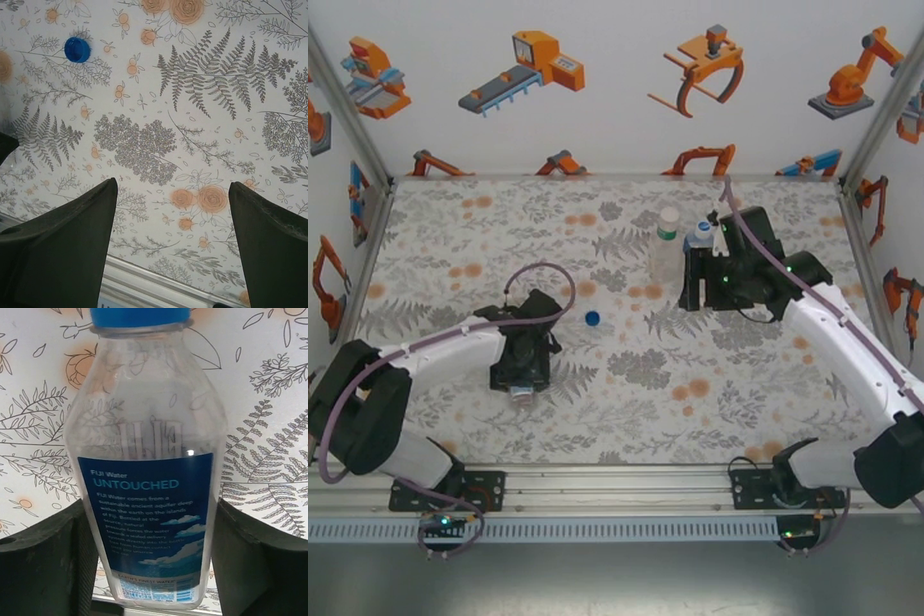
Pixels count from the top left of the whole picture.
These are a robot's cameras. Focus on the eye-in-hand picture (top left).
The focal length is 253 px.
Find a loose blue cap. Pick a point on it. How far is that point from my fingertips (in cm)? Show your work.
Where the fingertips would meet: pixel (172, 185), depth ≈ 14.9 cm
Loose blue cap: pixel (77, 49), depth ≈ 33.0 cm
Forward = object depth - fingertip depth = 33.0 - 14.9 = 18.1 cm
Right of the fingertips ≈ -12.8 cm
Down from the fingertips ≈ -15.5 cm
Total distance = √(forward² + right² + down²) = √(18.1² + (-12.8)² + (-15.5)²) = 27.0 cm
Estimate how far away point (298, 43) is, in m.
0.266
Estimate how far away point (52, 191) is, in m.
0.407
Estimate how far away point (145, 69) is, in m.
0.316
